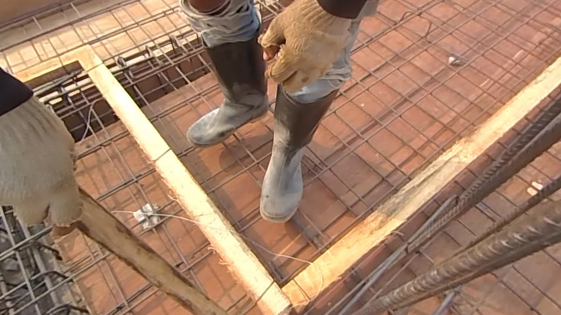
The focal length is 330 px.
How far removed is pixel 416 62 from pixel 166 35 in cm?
99.3

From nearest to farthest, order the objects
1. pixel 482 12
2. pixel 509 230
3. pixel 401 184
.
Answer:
pixel 509 230 → pixel 401 184 → pixel 482 12

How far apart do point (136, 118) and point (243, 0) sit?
1.656 feet

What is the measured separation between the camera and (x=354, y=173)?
3.354 ft

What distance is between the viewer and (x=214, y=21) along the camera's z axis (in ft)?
1.953

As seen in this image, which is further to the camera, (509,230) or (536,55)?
(536,55)

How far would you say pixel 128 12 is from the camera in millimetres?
1371

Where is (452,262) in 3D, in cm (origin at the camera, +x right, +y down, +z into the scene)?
(10.9, 6.7, 21.9)

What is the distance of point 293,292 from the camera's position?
28.14 inches

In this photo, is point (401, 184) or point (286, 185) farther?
point (401, 184)

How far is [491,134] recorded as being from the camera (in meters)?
0.993

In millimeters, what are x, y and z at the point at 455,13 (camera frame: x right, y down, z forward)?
(788, -654, 1502)

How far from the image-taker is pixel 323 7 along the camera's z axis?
1.342ft

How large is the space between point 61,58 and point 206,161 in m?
0.618

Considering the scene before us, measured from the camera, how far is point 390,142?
1.087m

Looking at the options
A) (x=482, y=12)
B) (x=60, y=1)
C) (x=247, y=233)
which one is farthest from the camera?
(x=482, y=12)

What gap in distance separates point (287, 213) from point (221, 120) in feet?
1.072

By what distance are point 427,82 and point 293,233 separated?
764 mm

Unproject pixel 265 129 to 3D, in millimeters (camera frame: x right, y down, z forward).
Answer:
(-52, -95, 1082)

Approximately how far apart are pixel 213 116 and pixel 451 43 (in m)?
1.087

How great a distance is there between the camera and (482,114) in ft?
3.649

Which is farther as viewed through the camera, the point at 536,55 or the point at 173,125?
the point at 536,55

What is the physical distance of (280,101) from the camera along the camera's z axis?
0.676 metres
